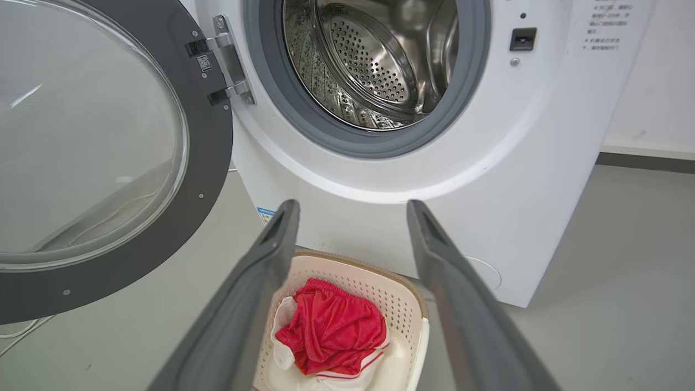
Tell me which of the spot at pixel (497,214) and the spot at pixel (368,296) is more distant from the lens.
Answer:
Between the spot at pixel (497,214) and the spot at pixel (368,296), the greater distance from the camera belongs to the spot at pixel (368,296).
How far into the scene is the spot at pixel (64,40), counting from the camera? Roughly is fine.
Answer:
The distance between the camera and the spot at pixel (64,40) comes out to 29 cm.
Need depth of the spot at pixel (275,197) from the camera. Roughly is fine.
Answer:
In this image, the depth of the spot at pixel (275,197) is roughly 62 cm.
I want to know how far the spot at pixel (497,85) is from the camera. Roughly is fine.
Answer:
The photo places the spot at pixel (497,85) at a depth of 32 cm.
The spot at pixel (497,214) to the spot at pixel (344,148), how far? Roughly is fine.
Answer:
Measured point to point, the spot at pixel (497,214) and the spot at pixel (344,148) are 26 cm apart.
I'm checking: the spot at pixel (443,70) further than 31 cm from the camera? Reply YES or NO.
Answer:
YES
